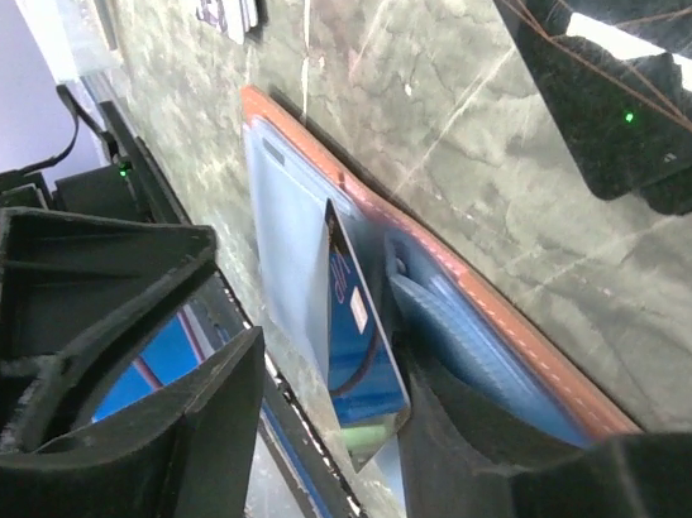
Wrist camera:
How far is the surface at <664, 239> from the surface at <62, 73>? Roughly is fine. Answer: 39 cm
How far is the surface at <448, 118> from the surface at <658, 345>? Roughly is fine. Answer: 5 cm
How far is the surface at <320, 452> from the surface at <109, 454>? Roughly is fine. Answer: 23 cm
Which of these two is further from the camera: the surface at <664, 239>, the surface at <448, 118>? Answer: the surface at <448, 118>
What distance separates the surface at <109, 454> from the camera? Roughly is fine. Answer: 6 cm
